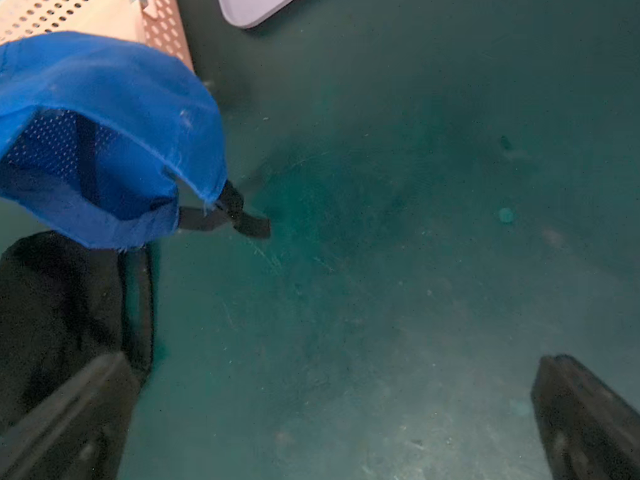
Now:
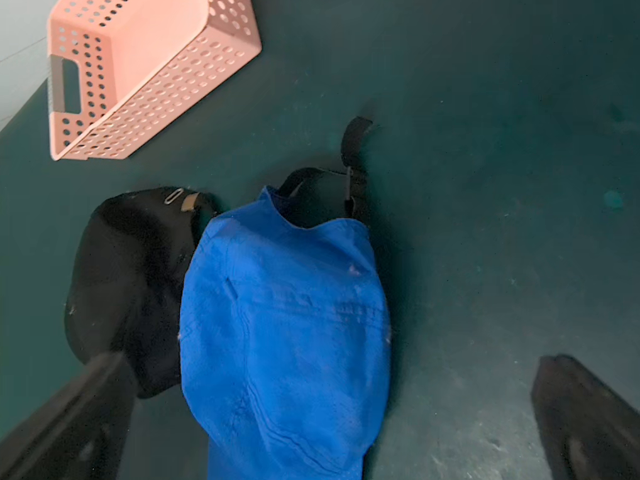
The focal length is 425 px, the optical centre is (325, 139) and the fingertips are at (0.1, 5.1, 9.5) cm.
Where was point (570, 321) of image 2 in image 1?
[477, 324]
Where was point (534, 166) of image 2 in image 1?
[444, 189]
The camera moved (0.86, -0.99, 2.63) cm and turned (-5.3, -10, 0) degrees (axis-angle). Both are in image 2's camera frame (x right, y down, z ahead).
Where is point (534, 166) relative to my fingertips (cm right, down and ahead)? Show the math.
In image 1: (444, 189)
Lens distortion: small, but non-square pixels can throw off triangulation
Depth ≈ 27.9 cm
Right of the camera ≈ 13.7 cm
Down from the camera ≈ 1.6 cm
From the fingertips = (right, down, depth) − fingertips = (13.7, 1.6, 27.9) − (0.1, 5.1, 9.5) = (13.6, -3.5, 18.4) cm
Between the fingers? no
